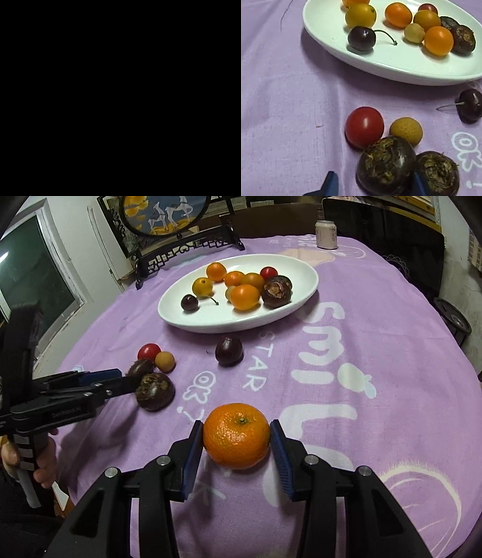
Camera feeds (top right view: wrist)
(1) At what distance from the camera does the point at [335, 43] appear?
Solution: around 22.5 centimetres
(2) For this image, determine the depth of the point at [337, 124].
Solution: around 16.5 centimetres
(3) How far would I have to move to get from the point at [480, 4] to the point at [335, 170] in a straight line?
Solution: around 51.7 centimetres
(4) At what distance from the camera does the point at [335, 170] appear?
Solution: around 13.9 centimetres
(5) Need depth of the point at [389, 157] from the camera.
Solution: around 11.8 centimetres
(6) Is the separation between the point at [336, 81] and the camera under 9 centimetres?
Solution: no
